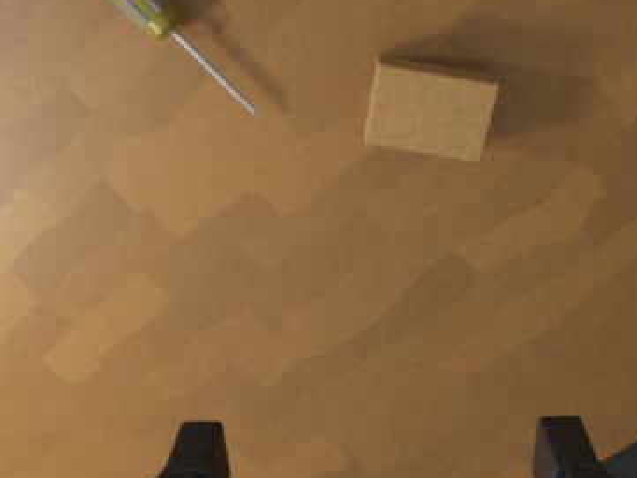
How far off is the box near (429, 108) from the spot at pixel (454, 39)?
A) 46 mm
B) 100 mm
A
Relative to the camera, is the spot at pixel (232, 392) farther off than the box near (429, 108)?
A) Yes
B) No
A
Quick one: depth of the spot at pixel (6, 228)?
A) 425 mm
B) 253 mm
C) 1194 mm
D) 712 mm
A
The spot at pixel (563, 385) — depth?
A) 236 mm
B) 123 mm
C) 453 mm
C
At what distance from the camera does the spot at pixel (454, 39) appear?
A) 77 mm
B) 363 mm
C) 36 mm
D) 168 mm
B
